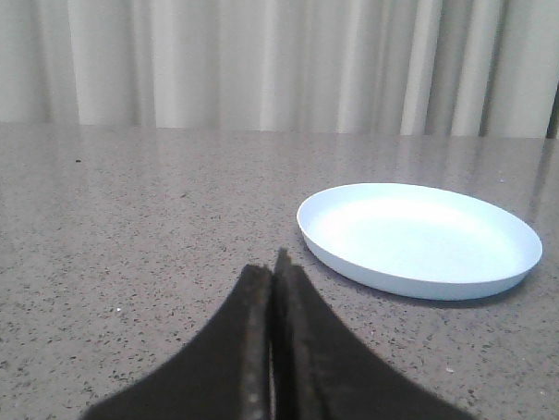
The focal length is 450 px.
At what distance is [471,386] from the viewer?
231mm

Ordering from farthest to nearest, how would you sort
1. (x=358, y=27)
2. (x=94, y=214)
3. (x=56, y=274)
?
(x=358, y=27) → (x=94, y=214) → (x=56, y=274)

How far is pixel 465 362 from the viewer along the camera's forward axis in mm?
247

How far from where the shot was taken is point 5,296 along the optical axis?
0.287 m

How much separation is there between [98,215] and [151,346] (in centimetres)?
19.8

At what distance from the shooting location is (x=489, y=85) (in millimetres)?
761

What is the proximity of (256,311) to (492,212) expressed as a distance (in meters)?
0.361

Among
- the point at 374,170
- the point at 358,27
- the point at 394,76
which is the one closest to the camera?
the point at 374,170

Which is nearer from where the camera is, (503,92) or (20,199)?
(20,199)

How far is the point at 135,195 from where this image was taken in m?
0.455

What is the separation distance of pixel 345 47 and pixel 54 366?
629 mm

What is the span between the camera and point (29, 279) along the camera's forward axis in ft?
1.004

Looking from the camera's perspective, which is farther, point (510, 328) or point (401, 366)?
point (510, 328)

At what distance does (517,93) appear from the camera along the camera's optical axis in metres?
0.757

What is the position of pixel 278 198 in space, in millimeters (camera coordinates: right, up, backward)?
(-1, 12, -462)

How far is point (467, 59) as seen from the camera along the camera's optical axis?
73.0 centimetres

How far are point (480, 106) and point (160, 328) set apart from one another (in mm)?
687

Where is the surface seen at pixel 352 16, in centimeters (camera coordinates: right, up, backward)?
(11.3, 29.9, -69.4)

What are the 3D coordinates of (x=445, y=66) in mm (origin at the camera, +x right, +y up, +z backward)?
(273, 236, -742)

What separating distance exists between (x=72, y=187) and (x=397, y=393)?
1.540 ft

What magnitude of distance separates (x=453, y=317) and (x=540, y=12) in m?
0.633

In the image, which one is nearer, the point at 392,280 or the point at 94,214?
the point at 392,280

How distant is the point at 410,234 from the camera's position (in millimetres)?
393
